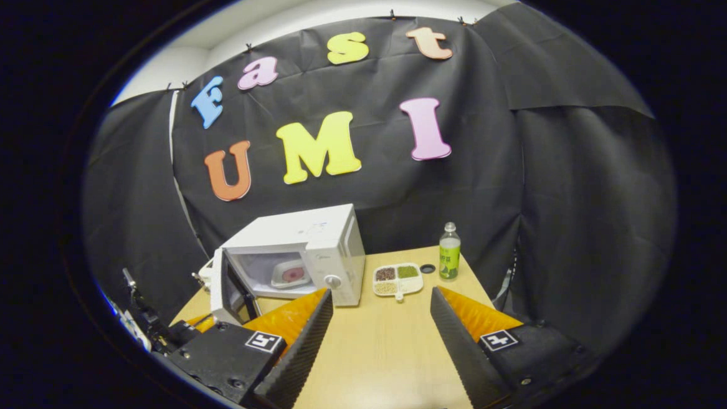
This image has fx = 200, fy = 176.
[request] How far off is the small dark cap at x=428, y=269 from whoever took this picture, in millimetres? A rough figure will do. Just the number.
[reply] 630
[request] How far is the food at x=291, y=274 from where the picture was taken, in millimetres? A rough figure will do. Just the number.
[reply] 669
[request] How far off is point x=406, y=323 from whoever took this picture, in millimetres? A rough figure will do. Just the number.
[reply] 418
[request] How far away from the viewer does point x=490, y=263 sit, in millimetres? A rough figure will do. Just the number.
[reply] 833
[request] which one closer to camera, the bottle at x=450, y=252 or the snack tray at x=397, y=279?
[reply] bottle
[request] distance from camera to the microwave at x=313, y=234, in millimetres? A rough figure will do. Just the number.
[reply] 522
